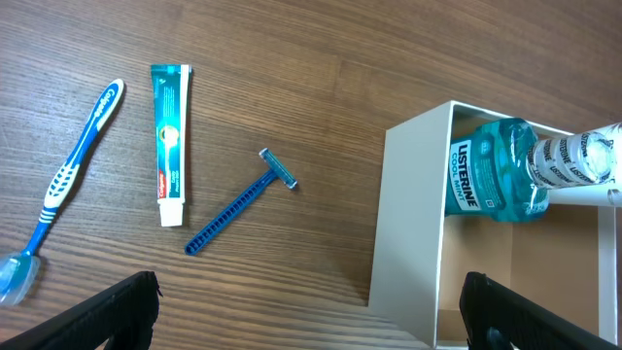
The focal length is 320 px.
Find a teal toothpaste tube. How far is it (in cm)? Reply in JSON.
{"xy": [169, 74], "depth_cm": 27.7}
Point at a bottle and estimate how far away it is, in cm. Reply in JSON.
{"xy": [506, 169], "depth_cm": 21.9}
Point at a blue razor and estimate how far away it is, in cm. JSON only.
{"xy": [277, 171], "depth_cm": 29.0}
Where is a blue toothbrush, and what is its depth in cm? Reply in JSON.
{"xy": [20, 263], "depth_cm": 22.9}
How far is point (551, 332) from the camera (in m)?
0.06
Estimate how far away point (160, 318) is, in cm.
26.1
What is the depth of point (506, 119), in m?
0.23
